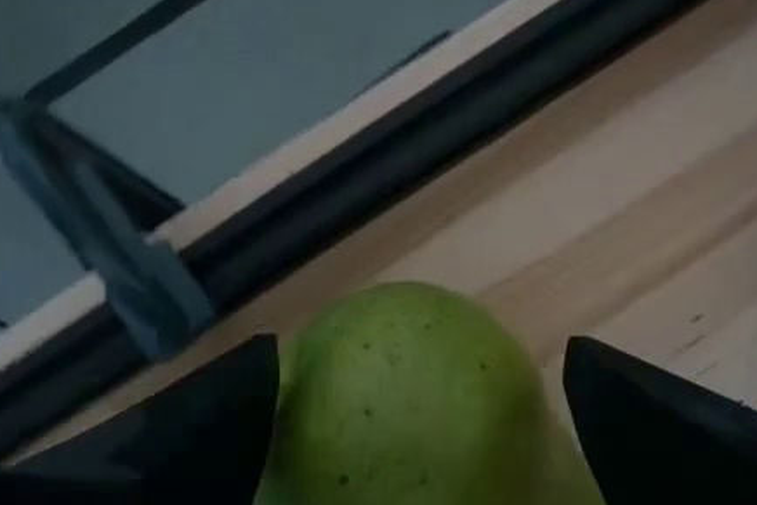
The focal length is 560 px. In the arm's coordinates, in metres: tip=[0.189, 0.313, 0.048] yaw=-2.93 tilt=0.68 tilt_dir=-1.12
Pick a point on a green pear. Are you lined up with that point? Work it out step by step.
Green pear: pixel (403, 420)
Spot straight below the gripper: (433, 368)
Offset right in the picture ~ -0.004 m
Offset up in the picture ~ -0.010 m
Picture right, in the arm's axes = (cos(yaw), sin(yaw)) = (cos(-2.93), sin(-2.93)) = (-0.978, -0.210)
Picture up, in the arm's axes = (-sin(yaw), cos(yaw)) = (0.210, -0.978)
Move = offset right * picture right + offset up * picture up = -0.004 * (-0.978, -0.210) + (-0.010) * (0.210, -0.978) = (0.002, 0.011) m
New position = tip + move = (0.189, 0.313) + (0.002, 0.011) = (0.191, 0.324) m
Distance to move = sqrt(0.002**2 + 0.011**2) = 0.011 m
Lined up (within 0.02 m)? 0.011 < 0.02, so yes
